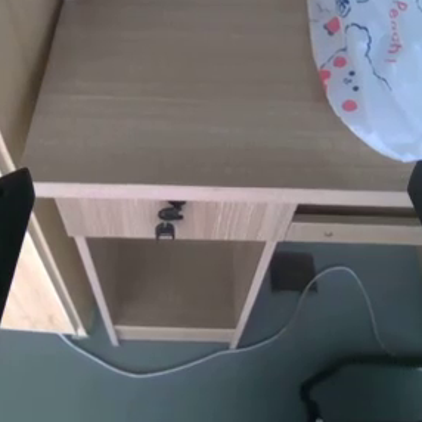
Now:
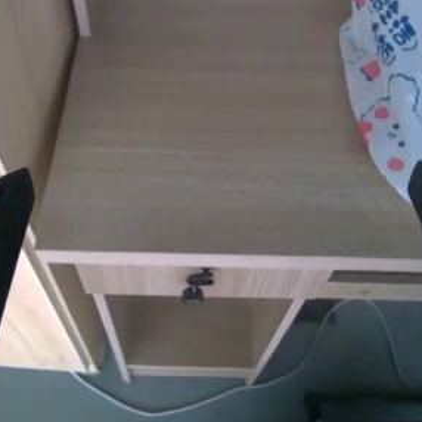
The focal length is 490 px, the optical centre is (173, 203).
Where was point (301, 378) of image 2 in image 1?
[283, 341]
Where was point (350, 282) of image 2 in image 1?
[314, 223]
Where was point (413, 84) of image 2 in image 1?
[366, 32]
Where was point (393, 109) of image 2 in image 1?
[349, 58]
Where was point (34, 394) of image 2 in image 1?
[26, 356]
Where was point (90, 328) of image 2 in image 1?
[78, 288]
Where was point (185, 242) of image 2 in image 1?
[155, 176]
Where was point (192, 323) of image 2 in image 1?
[177, 288]
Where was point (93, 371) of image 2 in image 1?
[82, 335]
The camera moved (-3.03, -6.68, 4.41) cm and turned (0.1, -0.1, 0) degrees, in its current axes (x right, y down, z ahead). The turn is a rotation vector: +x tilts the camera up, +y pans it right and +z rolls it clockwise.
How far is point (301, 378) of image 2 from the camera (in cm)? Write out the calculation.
Same point in image 1: (283, 341)
Lens distortion: small
Corrected for the turn = (283, 341) rotated by (-0.1, 0.1, 0) degrees = (284, 342)
Shift in y = 342 - 378 = -36 px
Pixels from centre = 342 - 203 = 139 px
Depth = (focal length × move down - pixels from centre × move ahead) / shift = (490 × (-6.68) - 139 × 4.41) / (-36) = (-3273.2 - 612.99) / (-36) = -3886.19 / (-36) = 107.9 cm
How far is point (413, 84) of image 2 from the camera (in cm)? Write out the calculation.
Same point in image 1: (366, 32)
Lens distortion: small
Corrected for the turn = (366, 32) rotated by (-0.1, 0.1, 0) degrees = (367, 33)
Shift in y = 33 - 84 = -51 px
Pixels from centre = 33 - 203 = -170 px
Depth = (focal length × move down - pixels from centre × move ahead) / shift = (490 × (-6.68) - (-170) × 4.41) / (-51) = (-3273.2 - (-749.7)) / (-51) = -2523.5 / (-51) = 49.5 cm
